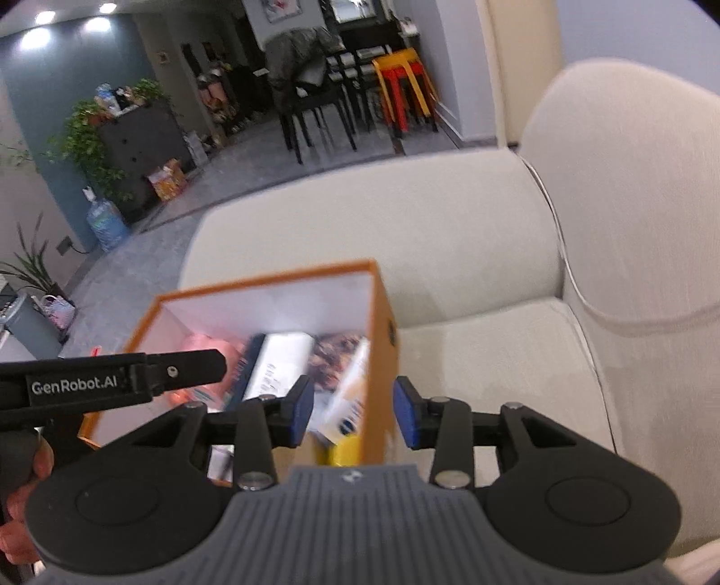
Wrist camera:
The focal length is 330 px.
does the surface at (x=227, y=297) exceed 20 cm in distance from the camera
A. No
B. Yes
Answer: B
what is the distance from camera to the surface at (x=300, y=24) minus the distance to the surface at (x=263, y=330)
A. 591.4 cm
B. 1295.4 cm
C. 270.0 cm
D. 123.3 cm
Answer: C
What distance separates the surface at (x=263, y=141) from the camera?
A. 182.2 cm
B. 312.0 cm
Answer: B
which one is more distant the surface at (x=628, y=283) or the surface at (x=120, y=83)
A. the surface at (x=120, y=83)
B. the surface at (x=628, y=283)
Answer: A
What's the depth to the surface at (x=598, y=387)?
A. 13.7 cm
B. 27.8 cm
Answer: B
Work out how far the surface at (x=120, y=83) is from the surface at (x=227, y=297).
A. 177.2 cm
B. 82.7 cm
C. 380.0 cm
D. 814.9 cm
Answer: C
